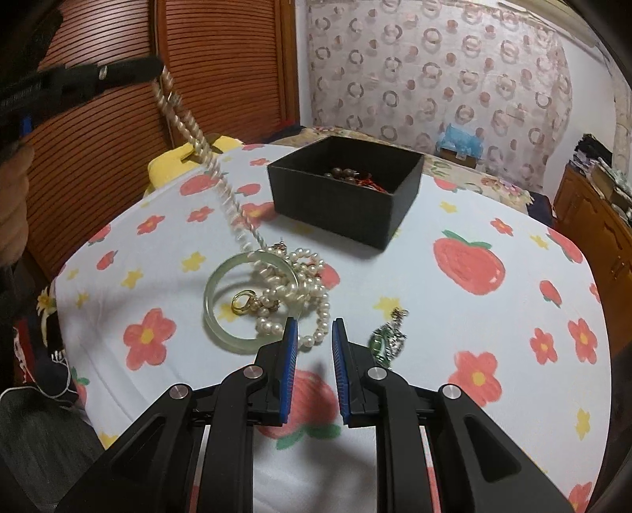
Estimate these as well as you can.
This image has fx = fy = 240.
The estimated depth of the bed sheet located at column 493, row 323 from the camera is 0.148 m.
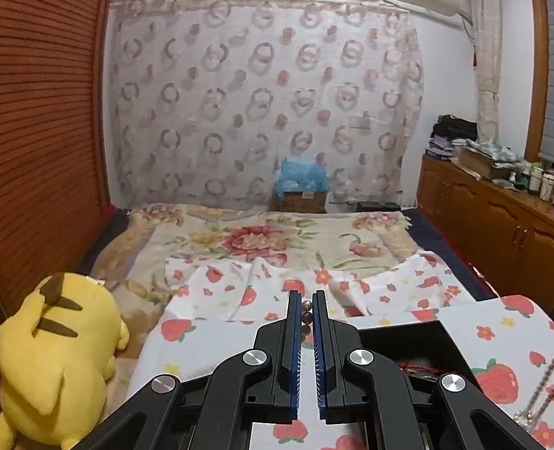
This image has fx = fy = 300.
The estimated depth of pixel column 382, row 342 from the camera is 0.323 m.
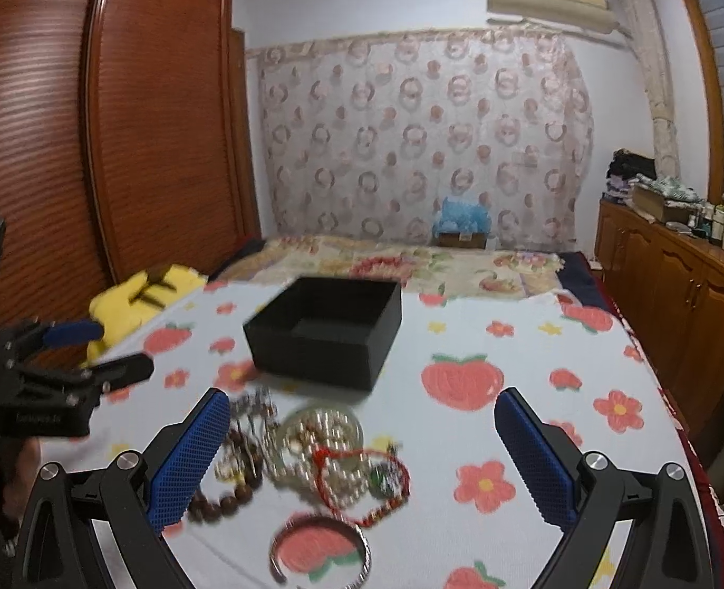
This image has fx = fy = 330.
The estimated depth of the strawberry sheet located at column 523, row 347 from the camera is 0.321 m.
